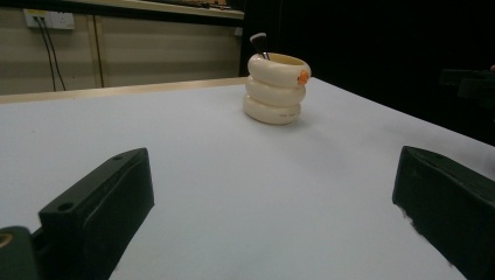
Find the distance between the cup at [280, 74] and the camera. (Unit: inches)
14.5 in
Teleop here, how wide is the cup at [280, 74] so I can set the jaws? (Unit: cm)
9.4 cm
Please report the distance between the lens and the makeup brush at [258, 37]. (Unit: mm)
399 mm
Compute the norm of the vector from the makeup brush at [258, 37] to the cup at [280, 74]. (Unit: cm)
7.9 cm
